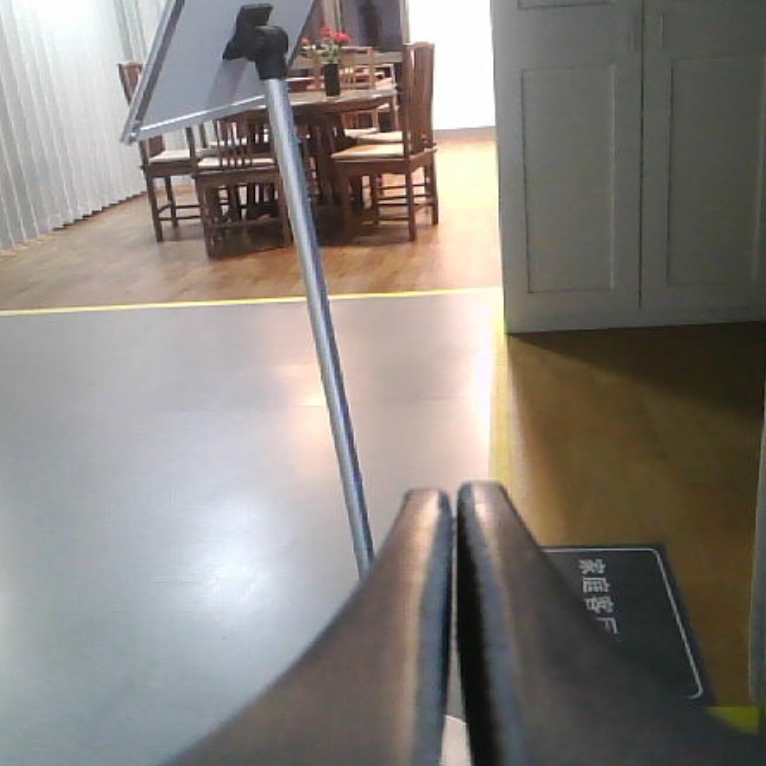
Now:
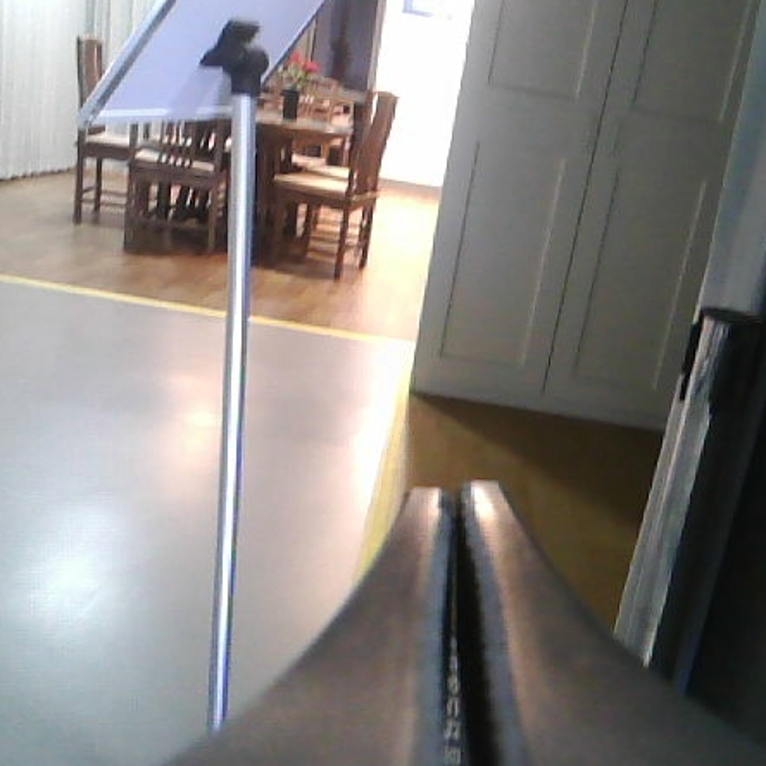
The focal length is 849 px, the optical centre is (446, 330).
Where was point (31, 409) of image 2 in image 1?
[158, 424]
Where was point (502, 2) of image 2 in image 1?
out of view
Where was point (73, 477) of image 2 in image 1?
[209, 478]
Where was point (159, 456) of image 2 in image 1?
[283, 443]
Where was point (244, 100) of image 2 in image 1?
[273, 82]
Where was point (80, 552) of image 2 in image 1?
[231, 546]
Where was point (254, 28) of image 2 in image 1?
[267, 9]
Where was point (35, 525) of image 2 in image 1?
[185, 528]
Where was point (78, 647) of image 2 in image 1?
[248, 632]
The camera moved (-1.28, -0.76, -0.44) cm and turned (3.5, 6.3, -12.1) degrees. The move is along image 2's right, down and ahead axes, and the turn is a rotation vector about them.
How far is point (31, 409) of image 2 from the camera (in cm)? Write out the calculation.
Same point in image 1: (158, 424)
Lens distortion: small
Without the rotation = (158, 424) rotated by (-3.5, -6.3, 12.1) degrees = (28, 406)
Shift in x = 28 - 31 = -3 px, too small to triangulate
Depth by eye ≈ 240.0 cm
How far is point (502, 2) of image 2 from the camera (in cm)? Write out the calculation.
Same point in image 1: out of view, so can't triangulate
Depth by eye ≈ 272.3 cm
